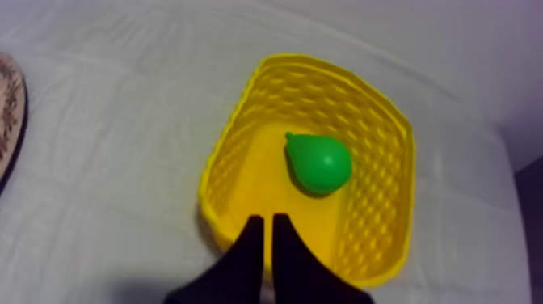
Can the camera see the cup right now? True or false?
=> false
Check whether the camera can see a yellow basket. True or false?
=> true
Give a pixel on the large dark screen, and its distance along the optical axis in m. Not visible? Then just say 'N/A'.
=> N/A
